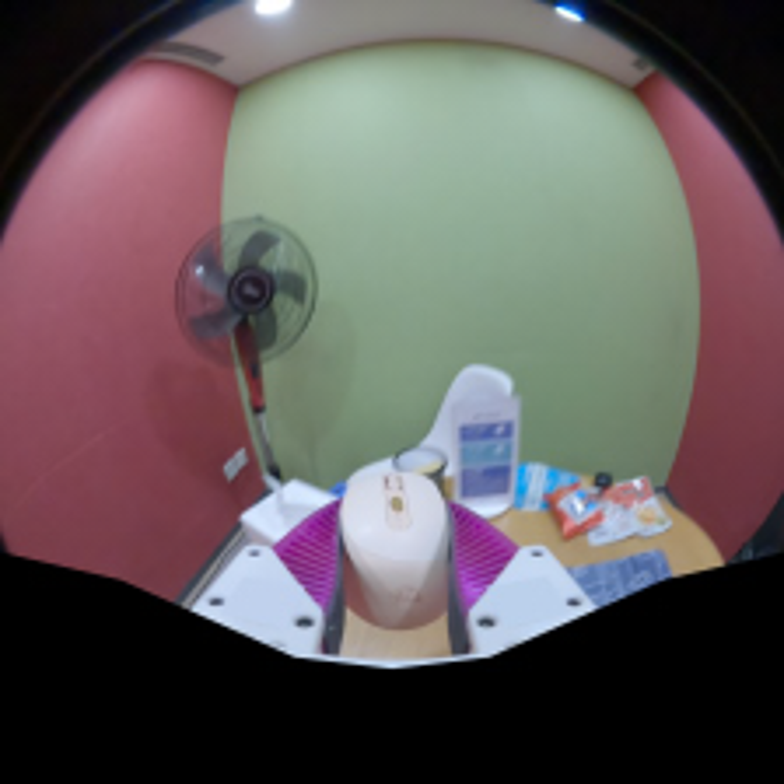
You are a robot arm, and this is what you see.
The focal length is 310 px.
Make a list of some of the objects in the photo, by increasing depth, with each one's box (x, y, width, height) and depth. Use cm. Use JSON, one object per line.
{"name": "white tissue box", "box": [242, 480, 94, 66], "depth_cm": 36.7}
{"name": "white snack packet", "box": [588, 500, 52, 46], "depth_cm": 37.3}
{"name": "red snack packet", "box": [546, 483, 60, 56], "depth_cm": 40.8}
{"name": "red snack packet", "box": [606, 476, 48, 32], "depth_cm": 42.3}
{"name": "small black object", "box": [595, 472, 17, 18], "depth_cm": 47.7}
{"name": "blue snack packet", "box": [514, 462, 67, 49], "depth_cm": 54.3}
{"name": "black standing fan", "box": [175, 217, 143, 269], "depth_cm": 73.2}
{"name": "white chair", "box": [350, 364, 164, 116], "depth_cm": 97.6}
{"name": "white wall socket", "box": [224, 448, 24, 35], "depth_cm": 139.4}

